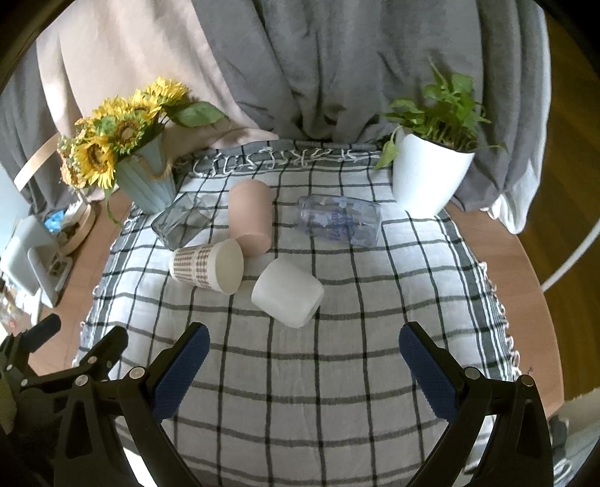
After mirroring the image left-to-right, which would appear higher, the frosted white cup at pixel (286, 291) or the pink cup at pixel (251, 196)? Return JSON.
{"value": "the pink cup"}
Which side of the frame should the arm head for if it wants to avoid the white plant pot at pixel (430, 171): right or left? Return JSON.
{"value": "left"}
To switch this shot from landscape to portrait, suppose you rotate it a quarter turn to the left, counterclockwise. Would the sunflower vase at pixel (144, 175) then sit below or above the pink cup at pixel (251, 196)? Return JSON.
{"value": "below"}
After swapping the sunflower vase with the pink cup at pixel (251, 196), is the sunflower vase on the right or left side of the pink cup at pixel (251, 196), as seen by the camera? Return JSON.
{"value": "right"}
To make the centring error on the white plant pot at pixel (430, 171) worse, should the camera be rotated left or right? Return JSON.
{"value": "left"}
